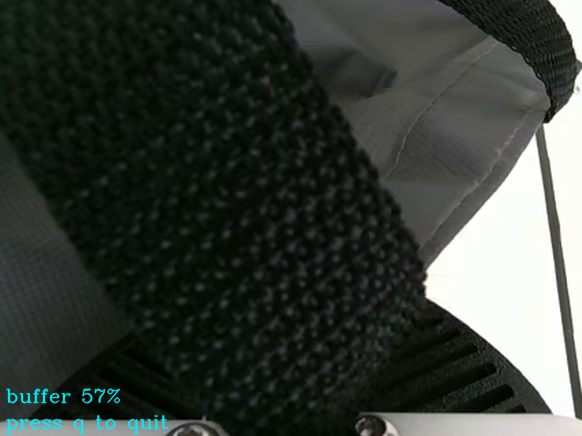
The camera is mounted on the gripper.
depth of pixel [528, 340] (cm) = 44.4
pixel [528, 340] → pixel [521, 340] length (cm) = 1.0
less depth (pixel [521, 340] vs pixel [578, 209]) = pixel [521, 340]
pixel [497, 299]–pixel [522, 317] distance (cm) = 3.5
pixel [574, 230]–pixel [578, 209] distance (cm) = 2.8
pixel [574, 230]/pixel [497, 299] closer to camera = pixel [497, 299]
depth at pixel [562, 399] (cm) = 45.0
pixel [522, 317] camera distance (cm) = 44.7
